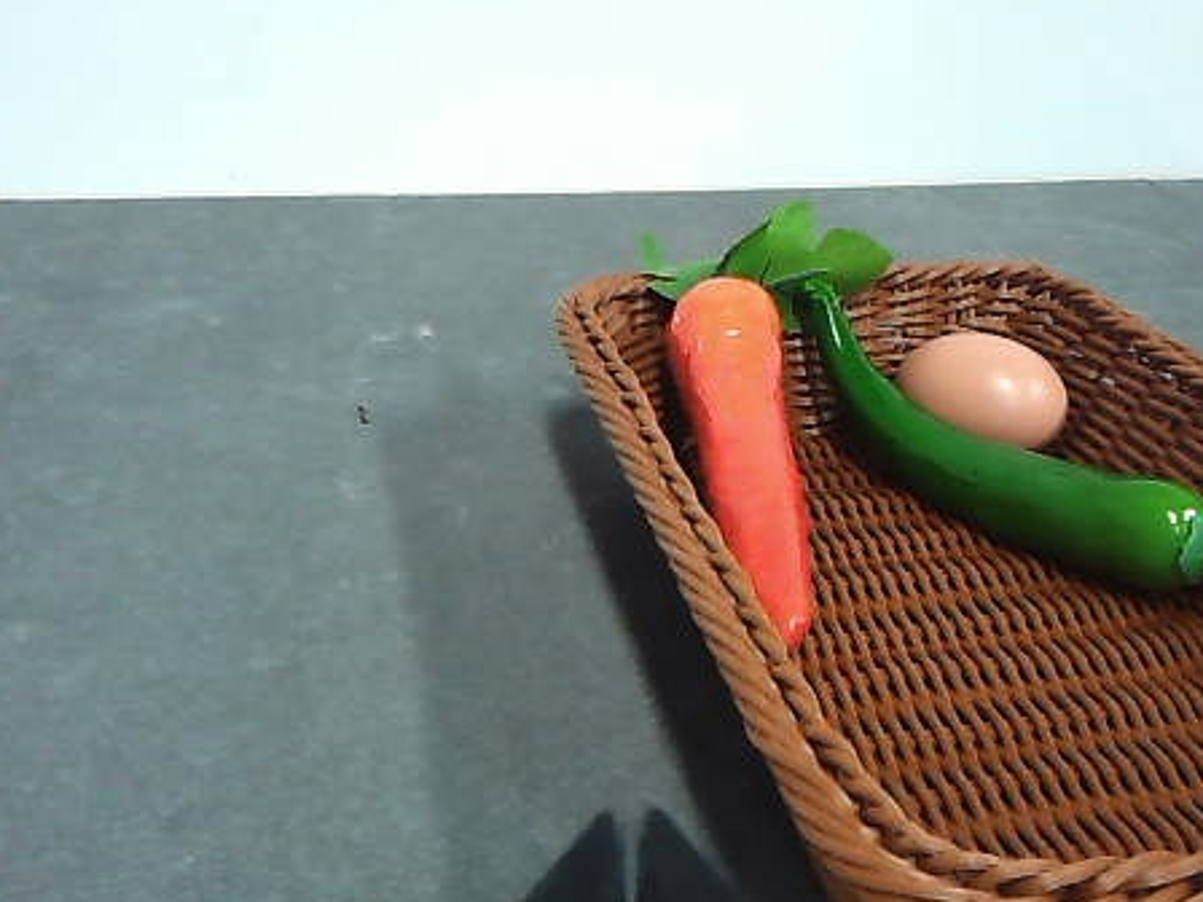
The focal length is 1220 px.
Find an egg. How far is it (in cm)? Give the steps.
Position in the image: (984, 382)
Opposite edges: (906, 357), (1064, 410)
Apparent size = √((1064 − 906)² + (410 − 357)²) = 167 px
Physical size ≈ 5.7 cm
Distance = focal length × physical size ÷ apparent size = 1220 × 5.7 ÷ 167 = 41.6 cm
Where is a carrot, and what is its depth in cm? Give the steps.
Position in the image: (723, 342)
Opposite edges: (704, 468), (794, 455)
Apparent size = √((794 − 704)² + (468 − 455)²) = 91 px
Physical size ≈ 2.8 cm
Distance = focal length × physical size ÷ apparent size = 1220 × 2.8 ÷ 91 = 37.5 cm
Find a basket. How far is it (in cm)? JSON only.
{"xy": [1062, 785], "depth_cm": 29.9}
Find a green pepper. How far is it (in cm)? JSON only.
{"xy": [1134, 530], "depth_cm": 34.8}
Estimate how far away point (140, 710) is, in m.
0.326
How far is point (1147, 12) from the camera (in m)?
0.764
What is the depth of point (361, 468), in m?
0.441
